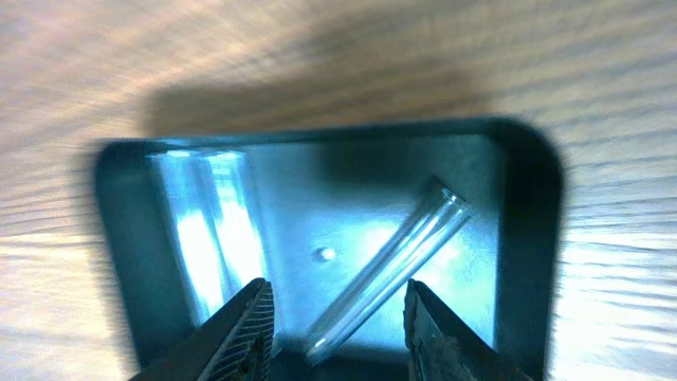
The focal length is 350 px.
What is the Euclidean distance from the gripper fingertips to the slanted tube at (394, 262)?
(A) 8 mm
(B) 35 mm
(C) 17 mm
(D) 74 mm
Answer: (D) 74 mm
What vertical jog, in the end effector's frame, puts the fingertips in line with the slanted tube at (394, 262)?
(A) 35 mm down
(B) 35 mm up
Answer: (A) 35 mm down
